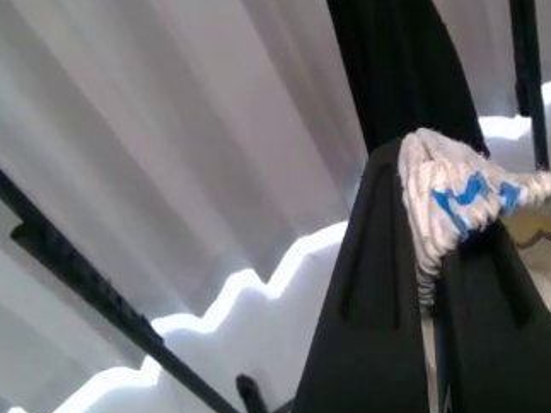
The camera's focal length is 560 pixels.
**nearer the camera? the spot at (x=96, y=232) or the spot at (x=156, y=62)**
Depth-wise, of the spot at (x=96, y=232) and the spot at (x=156, y=62), the nearer is the spot at (x=156, y=62).

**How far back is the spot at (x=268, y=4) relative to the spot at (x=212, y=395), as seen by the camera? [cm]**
The difference in camera distance, the spot at (x=268, y=4) minus the spot at (x=212, y=395), is 22cm.

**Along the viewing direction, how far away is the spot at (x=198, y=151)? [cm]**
In this image, the depth of the spot at (x=198, y=151) is roughly 131cm.

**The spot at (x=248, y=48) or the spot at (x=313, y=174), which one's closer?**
Comparing the spot at (x=313, y=174) with the spot at (x=248, y=48), the nearer to the camera is the spot at (x=248, y=48).

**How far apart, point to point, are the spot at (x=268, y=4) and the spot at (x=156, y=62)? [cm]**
The actual distance between the spot at (x=268, y=4) and the spot at (x=156, y=62) is close to 26cm.

